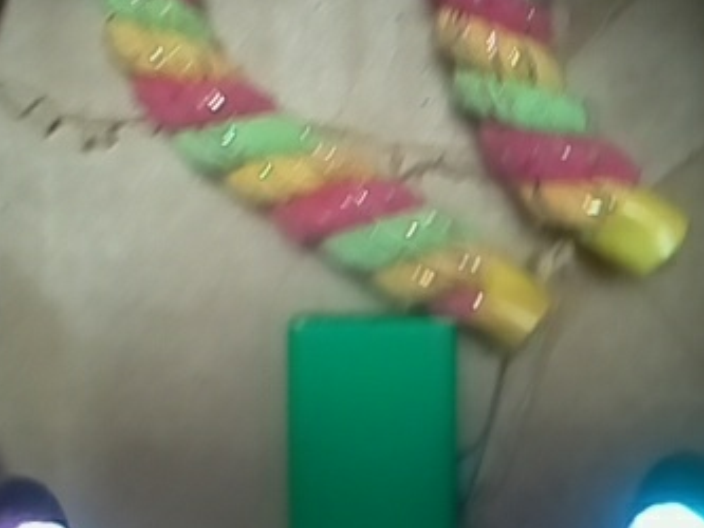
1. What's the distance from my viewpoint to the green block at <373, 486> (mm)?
119
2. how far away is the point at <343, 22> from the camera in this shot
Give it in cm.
13.0
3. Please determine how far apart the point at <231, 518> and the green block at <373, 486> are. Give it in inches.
1.3
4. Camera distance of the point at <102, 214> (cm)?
13.0
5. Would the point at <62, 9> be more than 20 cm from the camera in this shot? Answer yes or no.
No
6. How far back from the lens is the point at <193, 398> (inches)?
5.2
